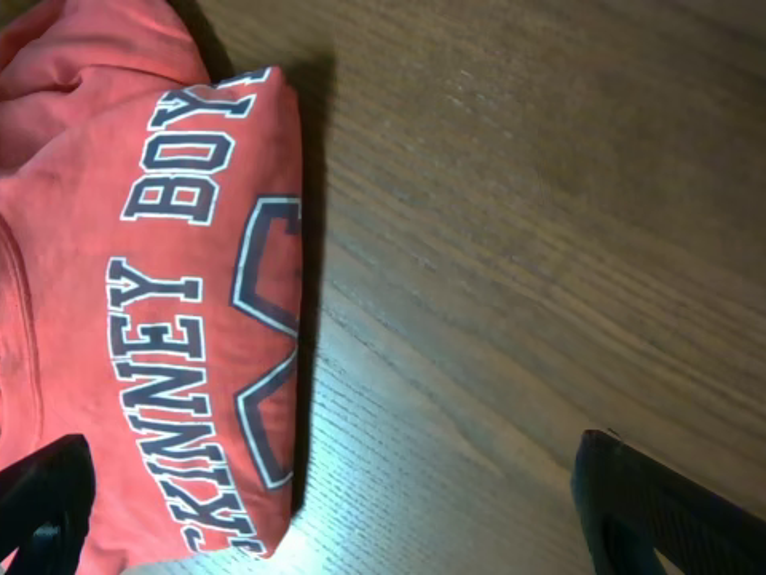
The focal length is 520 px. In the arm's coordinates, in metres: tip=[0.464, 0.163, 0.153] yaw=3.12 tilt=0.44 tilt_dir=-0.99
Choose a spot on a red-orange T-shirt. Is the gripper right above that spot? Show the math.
Red-orange T-shirt: pixel (101, 202)
Spot straight below the gripper: (416, 334)
Error right in the image ≈ -0.136 m
Error up in the image ≈ 0.062 m
Image right, in the arm's axes = (cos(yaw), sin(yaw)) = (cos(3.12), sin(3.12)) = (-1.000, 0.022)
Image up, in the arm's axes = (-sin(yaw), cos(yaw)) = (-0.022, -1.000)
Move = error right · image right + error up · image up = -0.136 · (-1.000, 0.022) + 0.062 · (-0.022, -1.000) = (0.135, -0.065) m
Goal = tip + move = (0.464, 0.163) + (0.135, -0.065) = (0.599, 0.098) m
Distance to move = √(0.135² + (-0.065)²) = 0.150 m
Lined up (within 0.02 m)? 0.150 ≥ 0.02, so no
